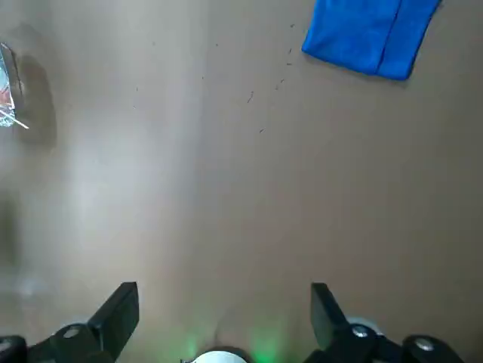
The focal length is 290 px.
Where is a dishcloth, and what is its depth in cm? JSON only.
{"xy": [370, 34], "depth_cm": 44.0}
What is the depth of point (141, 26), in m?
0.463
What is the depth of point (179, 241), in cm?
58.2
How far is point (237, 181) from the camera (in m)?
0.536
